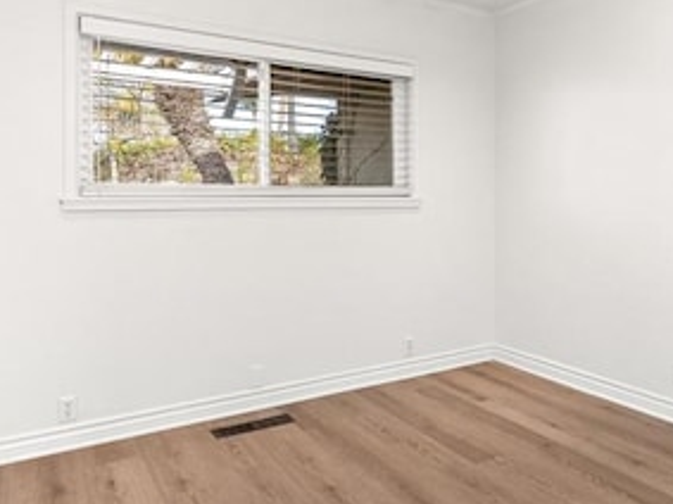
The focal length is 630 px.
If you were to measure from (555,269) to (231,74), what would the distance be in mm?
2386

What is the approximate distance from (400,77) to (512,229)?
136cm

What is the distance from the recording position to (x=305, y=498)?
2.86 meters

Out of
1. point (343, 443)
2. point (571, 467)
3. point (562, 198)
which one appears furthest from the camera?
point (562, 198)

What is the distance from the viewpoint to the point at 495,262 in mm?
4719

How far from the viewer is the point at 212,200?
3.86 m

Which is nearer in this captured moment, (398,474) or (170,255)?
(398,474)

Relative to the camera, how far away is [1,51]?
3.40m

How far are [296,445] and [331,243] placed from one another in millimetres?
1288

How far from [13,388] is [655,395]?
10.8ft

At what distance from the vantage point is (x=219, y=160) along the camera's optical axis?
3.94m

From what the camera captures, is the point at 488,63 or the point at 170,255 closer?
the point at 170,255

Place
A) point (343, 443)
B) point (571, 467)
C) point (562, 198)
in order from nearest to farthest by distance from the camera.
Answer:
point (571, 467)
point (343, 443)
point (562, 198)

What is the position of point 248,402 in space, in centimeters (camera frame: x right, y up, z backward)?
(-45, -86, -402)

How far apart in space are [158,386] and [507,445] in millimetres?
1906

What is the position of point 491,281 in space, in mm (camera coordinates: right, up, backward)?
(1196, -227, -4740)

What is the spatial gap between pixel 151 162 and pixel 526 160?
7.80 feet

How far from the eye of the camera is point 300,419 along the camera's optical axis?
3806 millimetres

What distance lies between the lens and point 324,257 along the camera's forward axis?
4.18 m

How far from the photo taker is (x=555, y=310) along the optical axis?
4157mm

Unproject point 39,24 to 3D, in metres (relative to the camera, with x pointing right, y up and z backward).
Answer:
(-1.37, 1.12, -3.45)

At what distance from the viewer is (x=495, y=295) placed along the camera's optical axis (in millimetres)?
4747

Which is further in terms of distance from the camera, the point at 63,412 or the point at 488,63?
the point at 488,63
